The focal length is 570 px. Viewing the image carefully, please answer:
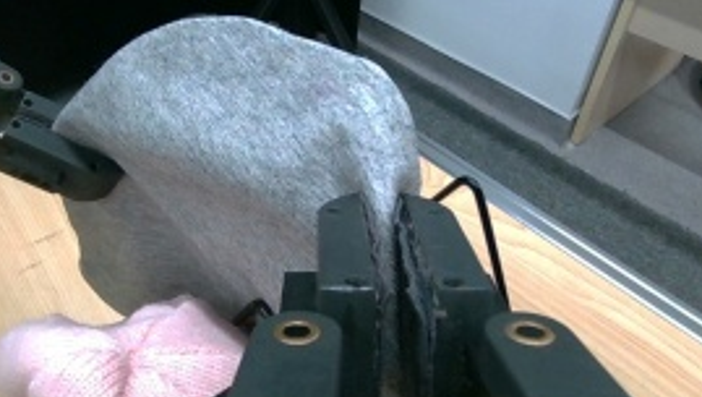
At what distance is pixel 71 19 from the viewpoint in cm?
137.6

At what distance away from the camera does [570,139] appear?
1462 mm

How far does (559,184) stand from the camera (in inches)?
53.73

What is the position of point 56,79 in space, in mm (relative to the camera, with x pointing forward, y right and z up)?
(1465, -778, 313)

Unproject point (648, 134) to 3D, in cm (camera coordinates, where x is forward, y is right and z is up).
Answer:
(152.3, 78.7, 16.9)

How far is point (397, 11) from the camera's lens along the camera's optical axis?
5.635 ft

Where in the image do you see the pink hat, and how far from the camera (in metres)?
[126,364], 0.122 metres

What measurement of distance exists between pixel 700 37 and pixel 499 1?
0.463 meters

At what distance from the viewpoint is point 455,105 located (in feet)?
5.222

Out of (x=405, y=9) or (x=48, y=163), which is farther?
(x=405, y=9)

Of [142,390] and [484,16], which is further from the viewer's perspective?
[484,16]

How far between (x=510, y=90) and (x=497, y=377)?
5.105 feet

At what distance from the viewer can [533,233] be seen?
433 millimetres

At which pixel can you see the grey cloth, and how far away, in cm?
[238,139], 13.9 cm

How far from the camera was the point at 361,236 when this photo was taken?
95mm

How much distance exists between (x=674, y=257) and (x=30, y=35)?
154.5 cm

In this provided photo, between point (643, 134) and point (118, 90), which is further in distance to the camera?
point (643, 134)

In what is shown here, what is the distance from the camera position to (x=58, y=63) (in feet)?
4.734

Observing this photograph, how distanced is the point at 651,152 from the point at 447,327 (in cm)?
157.9
